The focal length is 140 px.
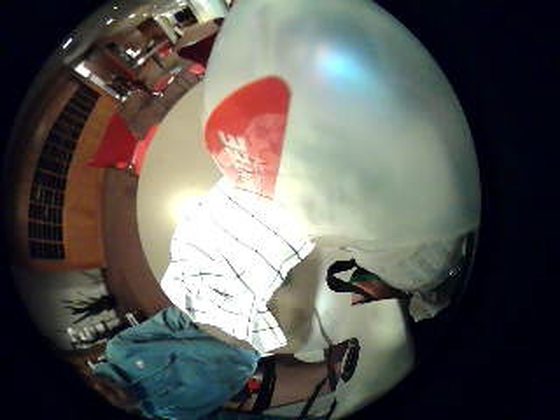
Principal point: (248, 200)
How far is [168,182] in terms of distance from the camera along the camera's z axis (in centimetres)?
35.8

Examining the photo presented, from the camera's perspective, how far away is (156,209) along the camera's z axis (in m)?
0.356

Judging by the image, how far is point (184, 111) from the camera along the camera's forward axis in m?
0.405

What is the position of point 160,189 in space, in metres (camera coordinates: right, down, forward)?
(-0.268, -0.033, 0.365)

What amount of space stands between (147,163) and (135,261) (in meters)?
1.745

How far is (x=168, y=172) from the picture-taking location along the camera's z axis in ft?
1.203

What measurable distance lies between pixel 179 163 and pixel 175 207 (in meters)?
0.130

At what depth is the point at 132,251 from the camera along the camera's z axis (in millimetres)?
1382

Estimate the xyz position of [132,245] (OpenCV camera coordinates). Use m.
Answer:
(-1.559, 0.608, 1.393)

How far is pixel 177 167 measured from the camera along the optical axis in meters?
0.360

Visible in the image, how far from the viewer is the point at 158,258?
0.323 m

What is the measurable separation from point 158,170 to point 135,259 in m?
1.772

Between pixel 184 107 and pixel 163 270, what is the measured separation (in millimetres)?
551

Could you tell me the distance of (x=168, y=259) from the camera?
1.020ft

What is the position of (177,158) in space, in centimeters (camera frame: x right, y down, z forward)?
(-21.2, -12.8, 36.7)

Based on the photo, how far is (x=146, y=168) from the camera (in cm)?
40.9
